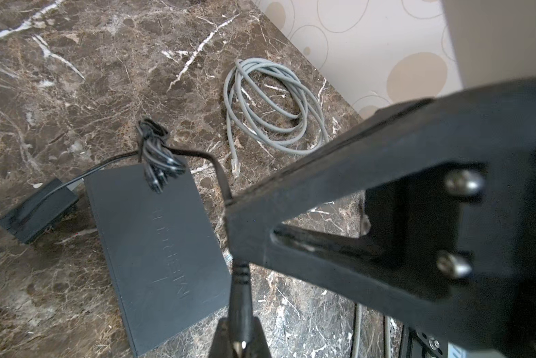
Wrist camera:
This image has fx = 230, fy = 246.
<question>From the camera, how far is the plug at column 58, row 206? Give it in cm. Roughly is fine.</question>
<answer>20 cm.</answer>
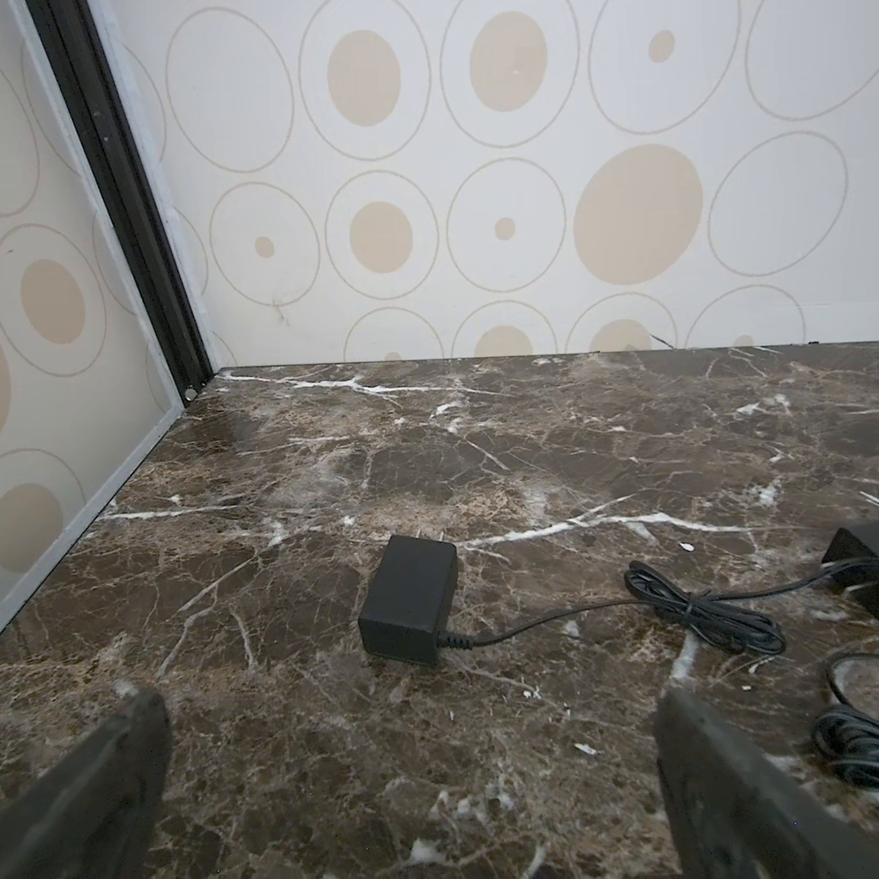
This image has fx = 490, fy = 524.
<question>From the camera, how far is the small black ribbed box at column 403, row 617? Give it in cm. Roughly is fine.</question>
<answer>21 cm.</answer>
